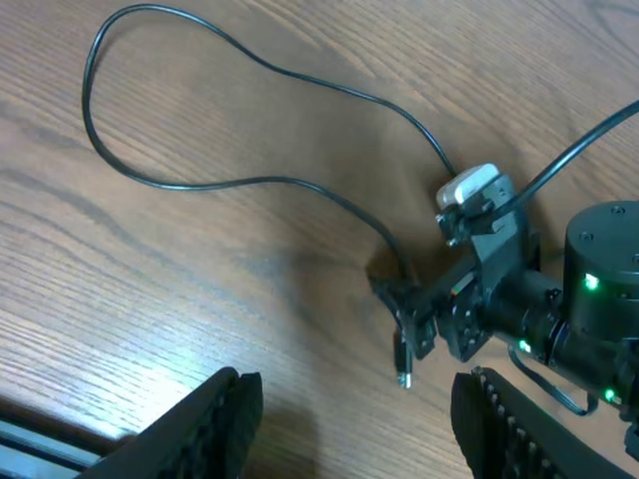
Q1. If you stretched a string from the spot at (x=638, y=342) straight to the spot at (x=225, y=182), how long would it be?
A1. About 32.2 centimetres.

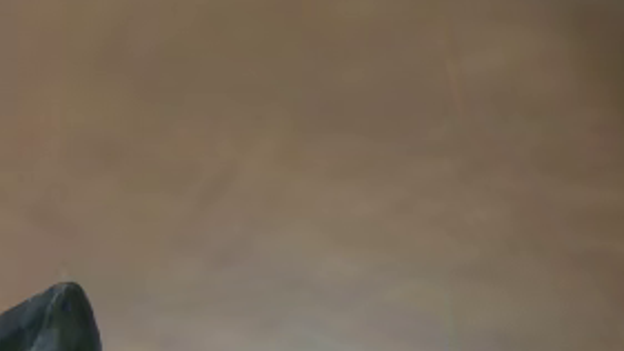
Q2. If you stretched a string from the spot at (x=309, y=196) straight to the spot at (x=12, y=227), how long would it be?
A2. About 13.1 centimetres.

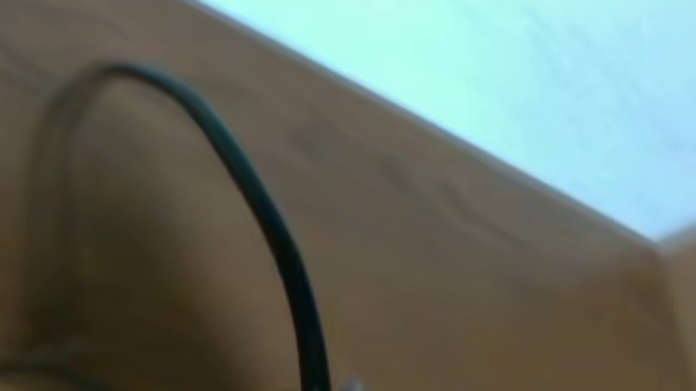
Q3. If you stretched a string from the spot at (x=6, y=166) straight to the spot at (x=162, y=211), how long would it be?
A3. About 9.2 centimetres.

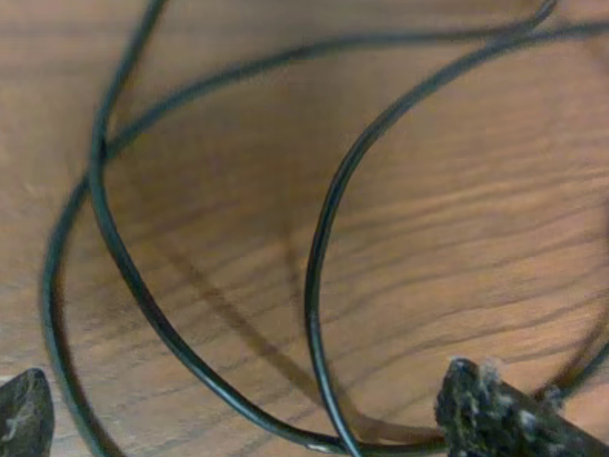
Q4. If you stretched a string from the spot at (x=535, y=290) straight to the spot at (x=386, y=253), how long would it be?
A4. About 6.5 centimetres.

